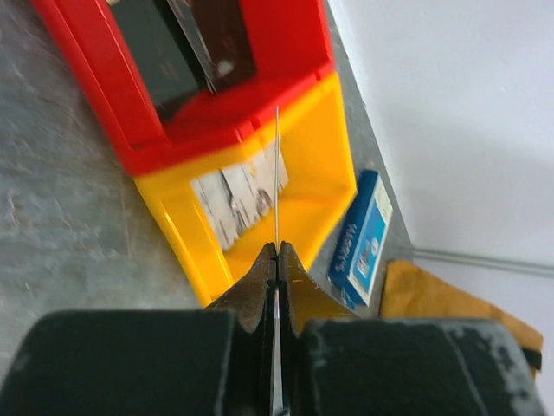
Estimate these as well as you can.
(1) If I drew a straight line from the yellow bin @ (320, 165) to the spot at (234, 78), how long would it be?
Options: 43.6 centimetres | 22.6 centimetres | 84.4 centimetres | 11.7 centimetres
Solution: 11.7 centimetres
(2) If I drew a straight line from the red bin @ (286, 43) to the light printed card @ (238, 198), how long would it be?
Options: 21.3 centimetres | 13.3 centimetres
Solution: 13.3 centimetres
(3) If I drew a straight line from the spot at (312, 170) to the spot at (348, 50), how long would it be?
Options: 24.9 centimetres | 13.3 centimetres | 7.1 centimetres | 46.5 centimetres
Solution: 24.9 centimetres
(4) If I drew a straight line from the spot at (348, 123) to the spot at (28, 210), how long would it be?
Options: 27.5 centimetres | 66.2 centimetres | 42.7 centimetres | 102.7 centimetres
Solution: 42.7 centimetres
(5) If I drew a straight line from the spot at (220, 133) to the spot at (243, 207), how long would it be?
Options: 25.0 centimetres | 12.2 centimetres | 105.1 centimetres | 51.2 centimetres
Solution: 12.2 centimetres
